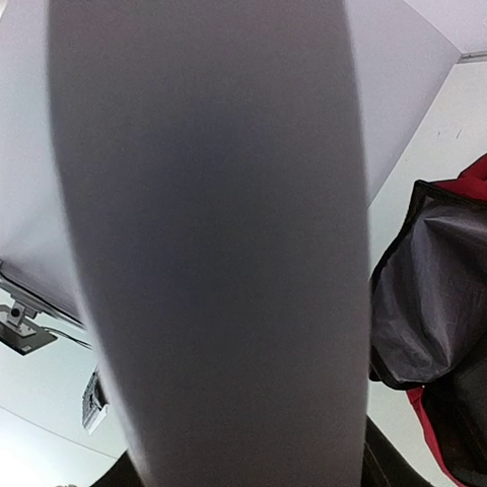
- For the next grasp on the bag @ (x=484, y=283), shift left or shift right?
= right
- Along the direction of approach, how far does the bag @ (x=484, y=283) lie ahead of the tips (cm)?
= 19.9
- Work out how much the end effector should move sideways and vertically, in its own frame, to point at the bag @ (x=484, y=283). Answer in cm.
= 22.7 to the right, 8.8 down
